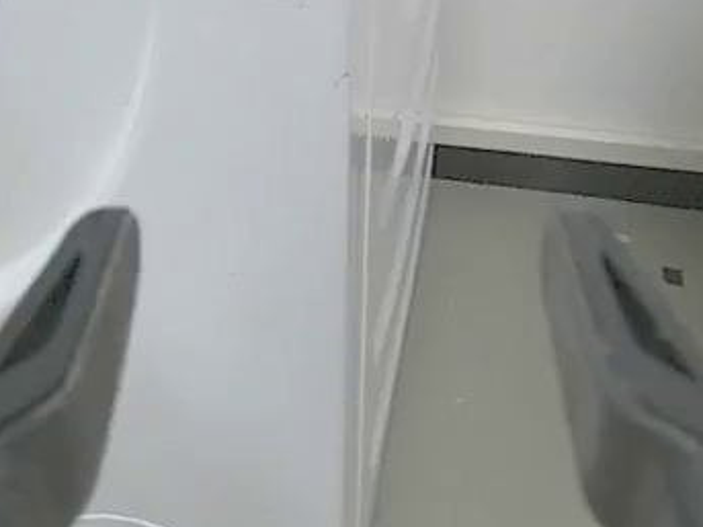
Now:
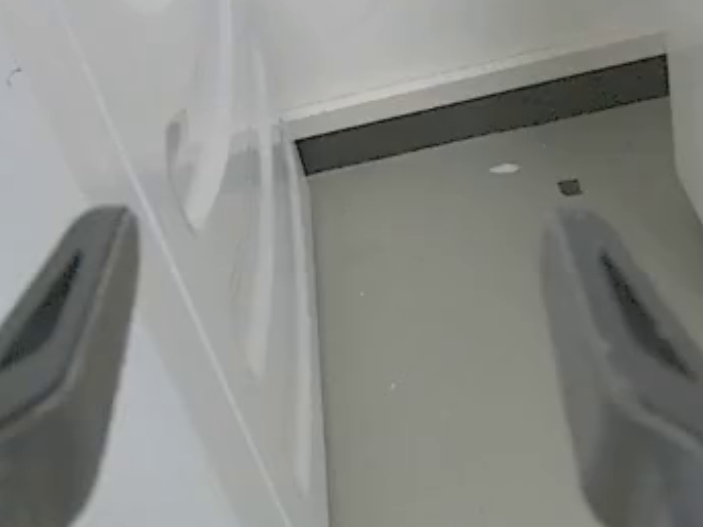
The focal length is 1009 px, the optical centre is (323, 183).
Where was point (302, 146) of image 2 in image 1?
[439, 151]
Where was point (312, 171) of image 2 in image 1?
[439, 175]
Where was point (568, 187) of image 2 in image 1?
[671, 275]
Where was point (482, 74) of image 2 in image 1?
[628, 144]
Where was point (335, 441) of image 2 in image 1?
[395, 432]
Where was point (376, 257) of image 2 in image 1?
[476, 276]
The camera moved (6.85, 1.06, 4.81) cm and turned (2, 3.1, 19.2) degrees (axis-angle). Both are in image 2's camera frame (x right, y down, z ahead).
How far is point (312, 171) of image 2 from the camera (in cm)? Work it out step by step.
Same point in image 1: (439, 175)
Lens distortion: small
Without the rotation = (439, 175) rotated by (-2, -3.1, -19.2) degrees = (382, 181)
Shift in x = 382 − 312 = 70 px
Pixels from centre = 382 − 323 = 59 px
Depth = (focal length × move right − pixels from centre × move ahead) / shift = (1009 × 6.85 − 59 × 4.81) / 70 = (6911.65 − 283.79) / 70 = 6627.86 / 70 = 94.7 cm
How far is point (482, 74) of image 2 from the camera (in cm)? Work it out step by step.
Same point in image 1: (628, 144)
Lens distortion: small
Without the rotation = (628, 144) rotated by (-2, -3.1, -19.2) degrees = (546, 91)
Shift in x = 546 − 482 = 64 px
Pixels from centre = 546 − 323 = 223 px
Depth = (focal length × move right − pixels from centre × move ahead) / shift = (1009 × 6.85 − 223 × 4.81) / 64 = (6911.65 − 1072.63) / 64 = 5839.02 / 64 = 91.2 cm
